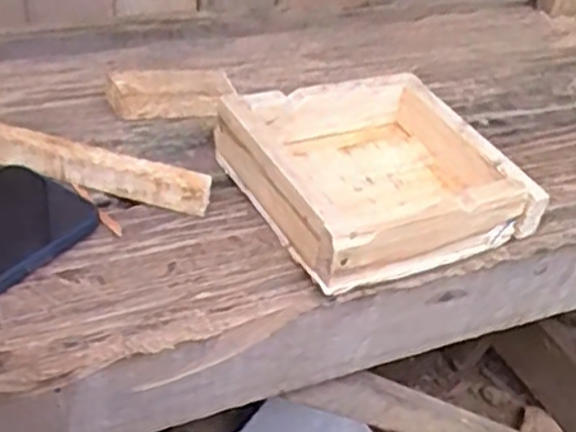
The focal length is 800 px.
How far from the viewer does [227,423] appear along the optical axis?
1073 mm

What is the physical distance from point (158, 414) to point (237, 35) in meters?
0.362

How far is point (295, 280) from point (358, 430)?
2.151 feet

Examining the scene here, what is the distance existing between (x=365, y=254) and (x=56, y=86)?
28.6 cm

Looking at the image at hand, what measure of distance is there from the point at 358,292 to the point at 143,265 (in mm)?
122

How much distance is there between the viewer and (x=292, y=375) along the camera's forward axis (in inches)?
18.97

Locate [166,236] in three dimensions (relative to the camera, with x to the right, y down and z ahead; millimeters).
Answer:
(-70, 12, 465)

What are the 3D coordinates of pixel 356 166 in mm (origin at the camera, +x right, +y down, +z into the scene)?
(44, -31, 527)

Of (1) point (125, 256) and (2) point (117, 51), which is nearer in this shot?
(1) point (125, 256)

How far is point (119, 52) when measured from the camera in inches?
25.24

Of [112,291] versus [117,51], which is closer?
[112,291]

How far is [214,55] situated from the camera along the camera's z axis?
65.4 cm

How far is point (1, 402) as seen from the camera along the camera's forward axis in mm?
377

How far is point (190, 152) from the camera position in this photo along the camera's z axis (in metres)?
0.539

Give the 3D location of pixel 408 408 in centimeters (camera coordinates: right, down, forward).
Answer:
(9.6, 15.3, 62.9)

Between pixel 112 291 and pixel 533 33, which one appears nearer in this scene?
pixel 112 291

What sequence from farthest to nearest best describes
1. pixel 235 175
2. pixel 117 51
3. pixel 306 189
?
pixel 117 51 → pixel 235 175 → pixel 306 189

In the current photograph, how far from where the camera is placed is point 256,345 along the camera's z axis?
1.469ft

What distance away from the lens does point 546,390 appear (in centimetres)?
114.3

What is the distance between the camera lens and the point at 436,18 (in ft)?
2.550

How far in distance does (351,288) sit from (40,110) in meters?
0.259

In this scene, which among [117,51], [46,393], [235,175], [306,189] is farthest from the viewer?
[117,51]

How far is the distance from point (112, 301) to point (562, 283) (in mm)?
315
